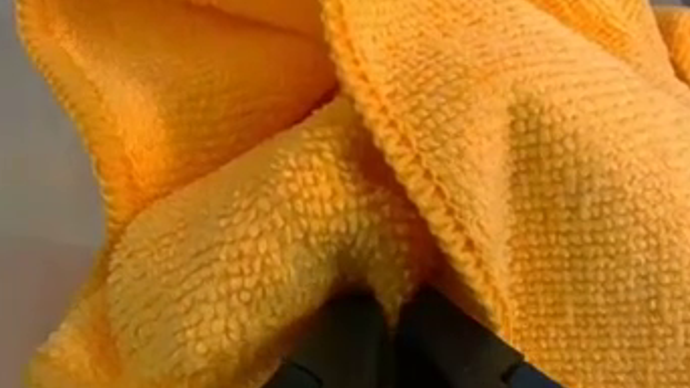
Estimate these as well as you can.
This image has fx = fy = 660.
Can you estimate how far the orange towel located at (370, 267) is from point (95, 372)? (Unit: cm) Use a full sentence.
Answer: distance from point (95, 372) to the orange towel located at (370, 267) is roughly 4.9 cm
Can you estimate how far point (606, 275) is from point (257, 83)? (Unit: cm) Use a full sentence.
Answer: distance from point (257, 83) to point (606, 275) is roughly 6.8 cm
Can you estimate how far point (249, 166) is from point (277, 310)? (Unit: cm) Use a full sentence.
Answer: distance from point (277, 310) to point (249, 166) is roughly 2.4 cm
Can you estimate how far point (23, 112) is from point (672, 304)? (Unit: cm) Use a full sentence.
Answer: distance from point (672, 304) to point (23, 112) is roughly 27.5 cm
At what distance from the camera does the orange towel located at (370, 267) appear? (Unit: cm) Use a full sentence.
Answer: Measured from the camera, the orange towel located at (370, 267) is 9.8 cm away.
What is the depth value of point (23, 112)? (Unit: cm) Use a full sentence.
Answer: Relative to the camera, point (23, 112) sits at a depth of 28.8 cm.
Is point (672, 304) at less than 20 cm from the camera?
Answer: Yes
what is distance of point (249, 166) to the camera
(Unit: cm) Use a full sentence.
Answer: The range from the camera to point (249, 166) is 10.4 cm.
